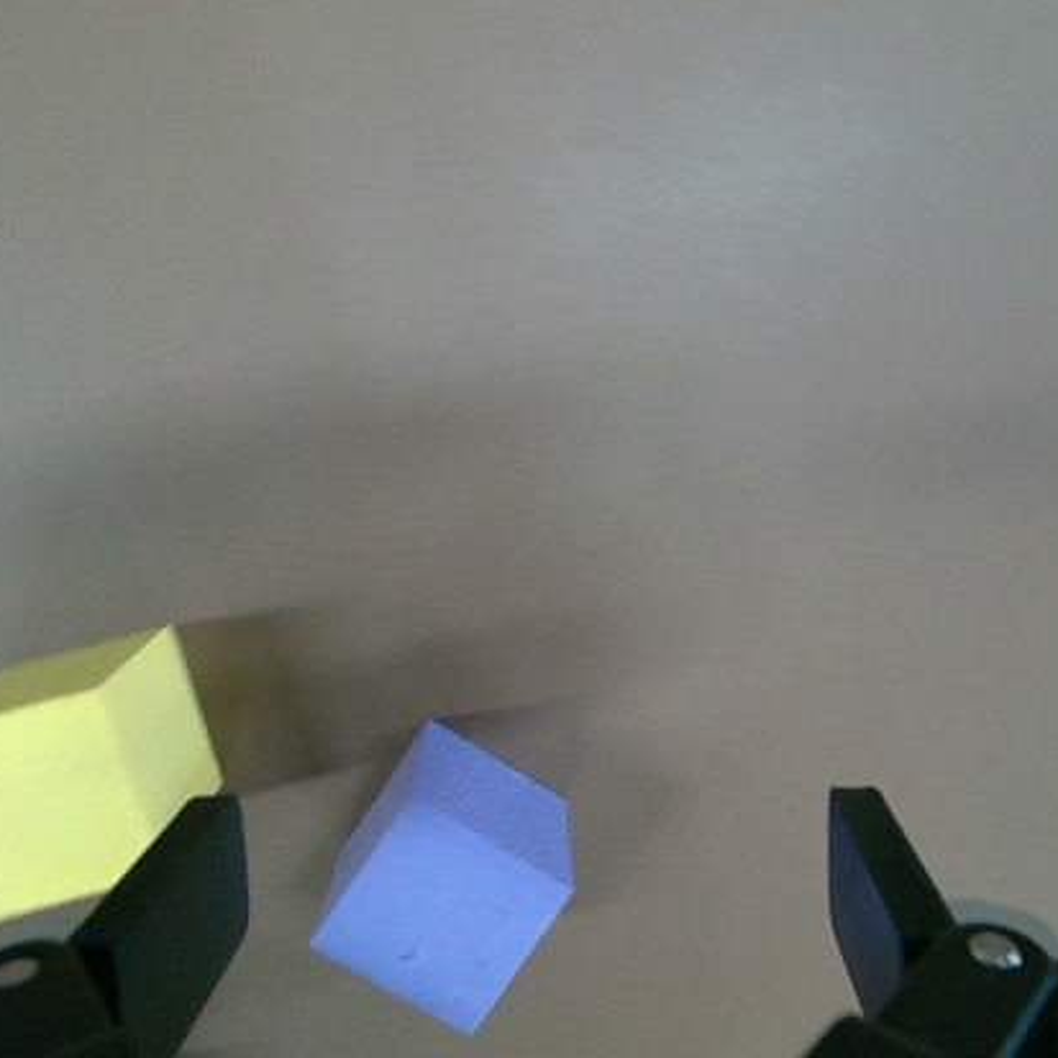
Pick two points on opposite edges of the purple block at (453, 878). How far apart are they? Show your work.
True span ≈ 8.1 cm
Edge pixels: (384, 990), (519, 773)
Apparent span = √((519 − 384)² + (990 − 773)²) = 256 px
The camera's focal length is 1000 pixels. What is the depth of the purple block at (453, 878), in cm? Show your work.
Depth = focal length × true span ÷ apparent span = 1000 × 8.1 ÷ 256 = 31.6 cm
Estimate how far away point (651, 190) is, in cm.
34.0
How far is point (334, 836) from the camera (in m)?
0.36
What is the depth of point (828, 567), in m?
0.36
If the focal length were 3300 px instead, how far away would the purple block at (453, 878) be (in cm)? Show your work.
Depth = focal length × true span ÷ apparent span = 3300 × 8.1 ÷ 256 = 104.4 cm
